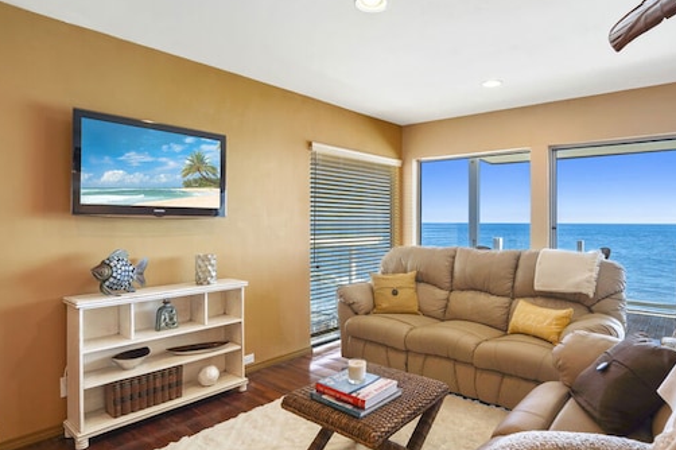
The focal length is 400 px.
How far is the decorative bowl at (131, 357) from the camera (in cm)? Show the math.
Opposite edges: (113, 362), (150, 351)
Actual size ≈ 25.7 cm
Size in pixels = √((150 − 113)² + (362 − 351)²) = 39 px
Depth = focal length × actual size ÷ size in pixels = 400 × 25.7 ÷ 39 = 263.6 cm
